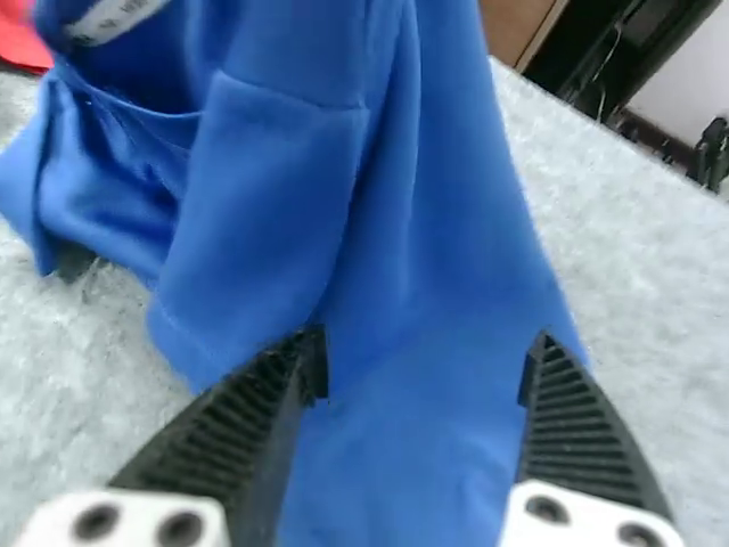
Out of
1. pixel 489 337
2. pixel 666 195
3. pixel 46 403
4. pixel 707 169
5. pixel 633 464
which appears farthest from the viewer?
pixel 707 169

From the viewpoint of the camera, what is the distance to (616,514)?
0.07m

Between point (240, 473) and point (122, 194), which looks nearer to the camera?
point (240, 473)

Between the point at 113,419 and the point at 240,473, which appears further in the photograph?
the point at 113,419

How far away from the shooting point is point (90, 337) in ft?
0.69

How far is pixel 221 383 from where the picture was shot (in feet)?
0.35

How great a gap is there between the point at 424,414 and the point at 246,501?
14.6cm

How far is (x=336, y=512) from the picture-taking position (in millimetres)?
194

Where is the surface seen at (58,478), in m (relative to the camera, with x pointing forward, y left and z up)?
(0.185, 0.107, -0.076)

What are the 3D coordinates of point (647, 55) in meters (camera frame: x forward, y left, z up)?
(1.155, -0.646, 0.468)

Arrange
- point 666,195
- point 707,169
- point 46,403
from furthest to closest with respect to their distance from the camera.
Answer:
point 707,169 → point 666,195 → point 46,403

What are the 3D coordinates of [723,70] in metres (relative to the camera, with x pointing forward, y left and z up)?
(1.082, -0.770, 0.411)

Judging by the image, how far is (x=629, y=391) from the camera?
234mm

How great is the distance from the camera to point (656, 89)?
118.9 centimetres

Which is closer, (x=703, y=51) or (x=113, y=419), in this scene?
(x=113, y=419)

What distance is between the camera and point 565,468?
82mm

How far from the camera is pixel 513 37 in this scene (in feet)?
2.81

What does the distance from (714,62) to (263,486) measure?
4.391ft

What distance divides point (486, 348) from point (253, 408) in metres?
0.15

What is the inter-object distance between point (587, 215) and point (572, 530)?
0.789 ft

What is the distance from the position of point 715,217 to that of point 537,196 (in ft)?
0.35

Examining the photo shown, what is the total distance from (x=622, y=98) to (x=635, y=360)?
1.20m

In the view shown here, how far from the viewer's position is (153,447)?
8.9cm
